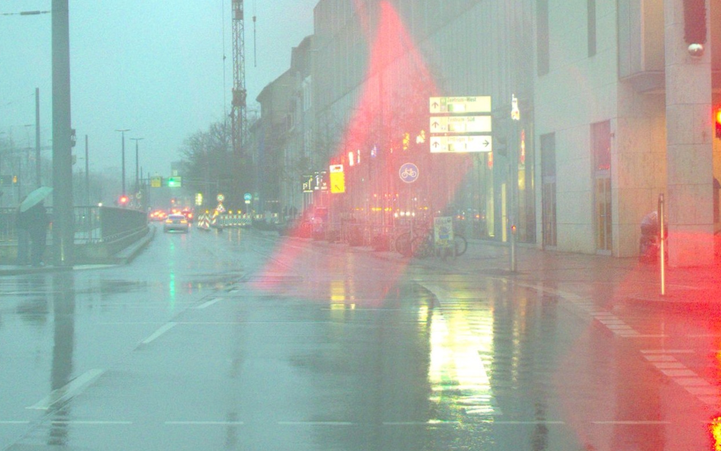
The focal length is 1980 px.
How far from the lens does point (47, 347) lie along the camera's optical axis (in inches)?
1556

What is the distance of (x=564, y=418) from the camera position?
56515 millimetres

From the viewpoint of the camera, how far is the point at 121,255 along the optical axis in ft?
170

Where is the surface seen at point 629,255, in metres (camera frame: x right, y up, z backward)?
(7.01, -0.78, -51.84)

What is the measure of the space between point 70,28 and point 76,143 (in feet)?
8.61

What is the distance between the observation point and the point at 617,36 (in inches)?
2220

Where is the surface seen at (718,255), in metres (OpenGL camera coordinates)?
(8.14, -0.68, -45.33)

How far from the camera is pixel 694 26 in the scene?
45.3 m

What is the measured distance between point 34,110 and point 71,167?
596 cm

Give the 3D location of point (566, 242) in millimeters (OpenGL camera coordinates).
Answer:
(5879, -492, -56768)

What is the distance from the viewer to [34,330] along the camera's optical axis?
1555 inches

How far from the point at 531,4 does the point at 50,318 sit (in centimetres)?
1899

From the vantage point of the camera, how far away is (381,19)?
5675 cm

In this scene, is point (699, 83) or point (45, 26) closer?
point (45, 26)

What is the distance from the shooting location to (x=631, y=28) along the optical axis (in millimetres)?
51286

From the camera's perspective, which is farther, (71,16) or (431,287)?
(431,287)

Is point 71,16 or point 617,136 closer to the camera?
point 71,16

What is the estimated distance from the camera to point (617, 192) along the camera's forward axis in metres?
56.6

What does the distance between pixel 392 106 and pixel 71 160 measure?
45.6ft

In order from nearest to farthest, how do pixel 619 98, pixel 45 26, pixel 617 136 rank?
pixel 45 26, pixel 619 98, pixel 617 136

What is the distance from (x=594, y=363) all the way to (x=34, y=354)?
2159 cm

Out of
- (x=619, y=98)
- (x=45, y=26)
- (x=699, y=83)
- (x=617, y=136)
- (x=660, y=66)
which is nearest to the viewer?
(x=45, y=26)

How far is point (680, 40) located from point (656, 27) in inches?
26.0
